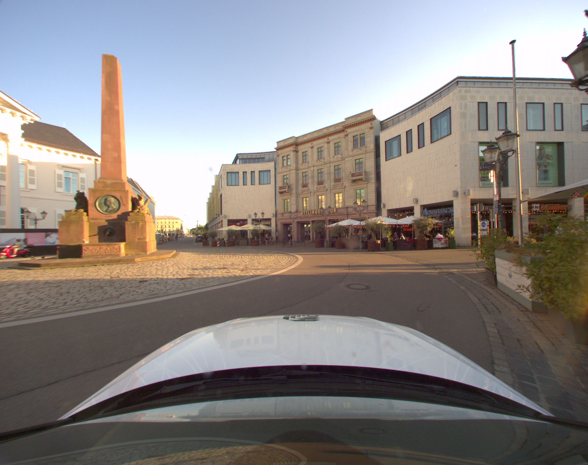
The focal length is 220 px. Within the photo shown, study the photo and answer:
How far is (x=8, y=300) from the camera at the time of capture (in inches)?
195

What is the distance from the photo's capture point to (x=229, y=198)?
130 feet

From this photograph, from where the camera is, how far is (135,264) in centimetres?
1013

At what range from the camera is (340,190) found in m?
31.8

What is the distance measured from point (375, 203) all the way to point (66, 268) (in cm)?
2857

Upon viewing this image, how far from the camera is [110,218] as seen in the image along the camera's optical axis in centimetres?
1203

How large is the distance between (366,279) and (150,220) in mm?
13330

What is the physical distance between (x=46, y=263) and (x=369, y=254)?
16.5 m

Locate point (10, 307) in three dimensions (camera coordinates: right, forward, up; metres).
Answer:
(-5.96, 4.55, -1.56)

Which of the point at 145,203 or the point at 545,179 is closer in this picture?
the point at 145,203

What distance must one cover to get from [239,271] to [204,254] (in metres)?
8.77

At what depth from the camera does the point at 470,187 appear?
19.3 m

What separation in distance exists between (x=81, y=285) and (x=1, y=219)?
109 ft

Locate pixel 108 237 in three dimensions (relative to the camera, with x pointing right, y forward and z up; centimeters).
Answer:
(-1030, 1195, -33)

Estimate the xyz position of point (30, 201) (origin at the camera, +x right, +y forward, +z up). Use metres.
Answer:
(-32.78, 26.95, 3.64)

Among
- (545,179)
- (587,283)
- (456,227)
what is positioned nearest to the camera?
(587,283)

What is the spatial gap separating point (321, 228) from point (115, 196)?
1800 centimetres

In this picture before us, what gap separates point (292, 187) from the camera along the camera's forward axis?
36.2 m

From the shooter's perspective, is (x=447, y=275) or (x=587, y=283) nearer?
(x=587, y=283)

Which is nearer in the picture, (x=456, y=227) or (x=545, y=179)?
(x=456, y=227)

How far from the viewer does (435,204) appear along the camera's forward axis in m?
24.5

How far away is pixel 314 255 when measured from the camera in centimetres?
1424

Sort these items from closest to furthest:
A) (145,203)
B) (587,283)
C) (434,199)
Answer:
(587,283)
(145,203)
(434,199)
